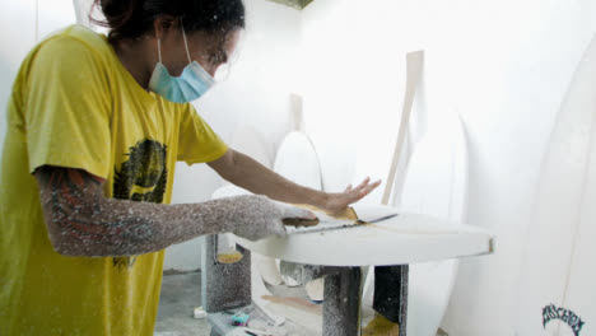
The camera depth at the blue surgical face mask is seven hundred sixty-one millimetres.
The spot at pixel x=36, y=280 has a depth from the camera of six hundred thirty-two millimetres.
A straight line from the spot at pixel x=147, y=56 to the blue surgical face mask near x=182, y=82 would be seventy-six millimetres long.
For the spot at pixel x=173, y=220 versus the spot at pixel x=580, y=144, the deeper object is the spot at pixel x=580, y=144.
